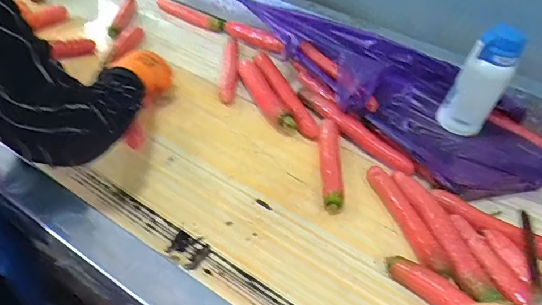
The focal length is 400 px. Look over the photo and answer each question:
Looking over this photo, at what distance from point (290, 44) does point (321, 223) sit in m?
0.456

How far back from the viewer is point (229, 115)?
0.823 m

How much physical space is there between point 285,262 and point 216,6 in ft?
2.653

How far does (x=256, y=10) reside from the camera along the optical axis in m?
1.006

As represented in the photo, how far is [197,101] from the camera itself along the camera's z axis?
852 millimetres

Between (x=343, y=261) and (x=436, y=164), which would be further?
(x=436, y=164)

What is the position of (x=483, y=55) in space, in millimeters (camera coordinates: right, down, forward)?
(360, -164, 671)

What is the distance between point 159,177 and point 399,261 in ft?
1.338

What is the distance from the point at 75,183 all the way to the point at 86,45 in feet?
1.462

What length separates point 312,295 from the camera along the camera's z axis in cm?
54.6

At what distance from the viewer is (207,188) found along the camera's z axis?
670 mm

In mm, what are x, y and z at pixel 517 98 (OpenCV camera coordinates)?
(504, -111, 811)

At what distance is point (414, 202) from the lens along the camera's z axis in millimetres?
665

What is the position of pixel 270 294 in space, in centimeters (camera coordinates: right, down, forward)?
(-0.1, 19.3, 54.1)

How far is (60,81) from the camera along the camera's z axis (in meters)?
0.481

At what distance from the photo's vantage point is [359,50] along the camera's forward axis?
88.0cm

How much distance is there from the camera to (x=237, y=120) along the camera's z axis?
816 millimetres

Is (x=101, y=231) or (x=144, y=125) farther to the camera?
(x=144, y=125)

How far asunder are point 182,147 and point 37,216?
1.044 ft

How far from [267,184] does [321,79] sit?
0.958 feet

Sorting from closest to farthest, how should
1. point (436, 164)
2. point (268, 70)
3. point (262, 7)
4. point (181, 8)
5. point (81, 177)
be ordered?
1. point (81, 177)
2. point (436, 164)
3. point (268, 70)
4. point (262, 7)
5. point (181, 8)

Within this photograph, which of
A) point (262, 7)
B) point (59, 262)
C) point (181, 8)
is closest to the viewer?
point (59, 262)
